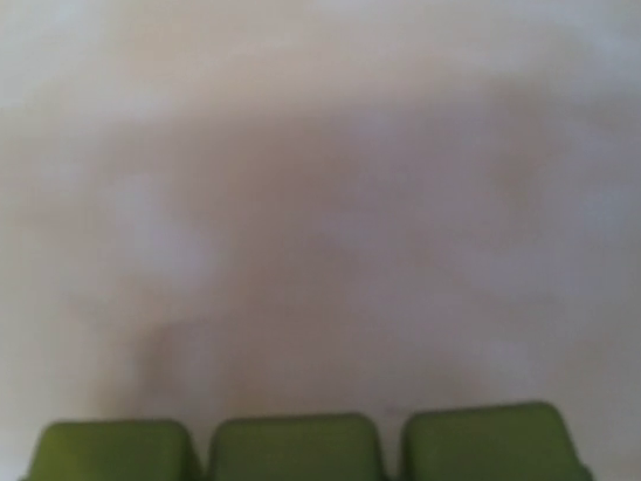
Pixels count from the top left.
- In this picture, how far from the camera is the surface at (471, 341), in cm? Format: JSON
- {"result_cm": 10.8}
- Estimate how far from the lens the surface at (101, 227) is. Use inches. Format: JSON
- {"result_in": 4.3}
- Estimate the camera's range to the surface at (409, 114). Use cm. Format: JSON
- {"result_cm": 10.8}
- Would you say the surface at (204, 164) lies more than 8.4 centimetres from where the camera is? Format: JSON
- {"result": true}
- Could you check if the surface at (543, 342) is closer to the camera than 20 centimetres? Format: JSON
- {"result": true}
